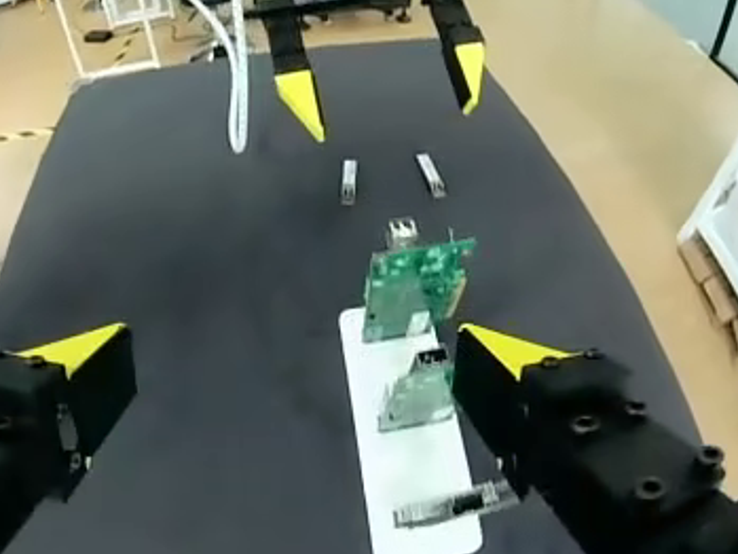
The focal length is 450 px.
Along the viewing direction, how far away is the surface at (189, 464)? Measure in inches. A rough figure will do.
Approximately 12 inches.
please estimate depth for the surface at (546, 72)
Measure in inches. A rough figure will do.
Somewhere near 79 inches.
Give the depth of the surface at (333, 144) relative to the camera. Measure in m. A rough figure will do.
I'd estimate 0.53 metres.
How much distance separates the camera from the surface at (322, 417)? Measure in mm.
The surface at (322, 417) sits about 349 millimetres away.
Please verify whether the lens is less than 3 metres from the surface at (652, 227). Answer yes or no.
Yes
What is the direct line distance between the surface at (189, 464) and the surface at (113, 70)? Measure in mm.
Straight line: 2409 millimetres.
